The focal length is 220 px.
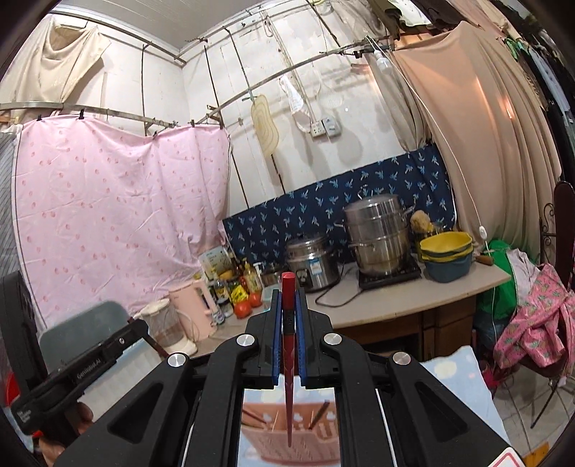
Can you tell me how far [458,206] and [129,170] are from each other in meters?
1.67

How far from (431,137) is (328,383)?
54.17 inches

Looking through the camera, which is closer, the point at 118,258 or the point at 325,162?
the point at 118,258

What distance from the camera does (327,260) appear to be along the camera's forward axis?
1088 millimetres

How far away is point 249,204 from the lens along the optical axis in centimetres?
153.1

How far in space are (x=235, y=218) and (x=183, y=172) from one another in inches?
18.44

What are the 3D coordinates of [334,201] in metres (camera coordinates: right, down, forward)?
(0.259, -0.227, 1.241)

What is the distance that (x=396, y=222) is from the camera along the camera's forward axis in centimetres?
84.4

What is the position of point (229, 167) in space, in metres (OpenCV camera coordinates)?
(-0.430, -0.532, 1.499)

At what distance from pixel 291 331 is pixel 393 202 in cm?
87.4

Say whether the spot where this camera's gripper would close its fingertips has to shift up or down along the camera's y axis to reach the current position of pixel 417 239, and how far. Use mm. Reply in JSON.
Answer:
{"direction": "up", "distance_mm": 46}

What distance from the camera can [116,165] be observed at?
30.19 inches

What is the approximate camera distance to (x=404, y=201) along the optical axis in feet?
3.67

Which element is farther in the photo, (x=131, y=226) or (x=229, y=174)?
(x=229, y=174)

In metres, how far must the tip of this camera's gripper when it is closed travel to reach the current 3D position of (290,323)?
0.02

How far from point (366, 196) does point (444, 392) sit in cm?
123.4

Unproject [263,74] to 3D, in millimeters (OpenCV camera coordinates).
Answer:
(-182, -1219, 1282)

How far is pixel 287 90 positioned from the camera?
3.497 ft

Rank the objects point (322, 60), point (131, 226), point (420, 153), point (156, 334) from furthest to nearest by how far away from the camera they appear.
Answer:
1. point (322, 60)
2. point (420, 153)
3. point (131, 226)
4. point (156, 334)

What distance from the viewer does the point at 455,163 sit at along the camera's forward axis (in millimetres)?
839

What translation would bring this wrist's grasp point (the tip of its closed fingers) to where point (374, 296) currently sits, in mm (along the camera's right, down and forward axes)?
(348, 190, 714)

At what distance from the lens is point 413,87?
847mm

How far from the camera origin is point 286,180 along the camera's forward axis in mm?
1419

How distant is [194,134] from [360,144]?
1.05 m

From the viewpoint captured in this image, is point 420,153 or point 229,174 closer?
point 420,153

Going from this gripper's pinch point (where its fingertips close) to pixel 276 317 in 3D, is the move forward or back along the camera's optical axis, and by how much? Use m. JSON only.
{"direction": "back", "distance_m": 0.033}

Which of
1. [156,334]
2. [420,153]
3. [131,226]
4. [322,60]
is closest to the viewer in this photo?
[156,334]
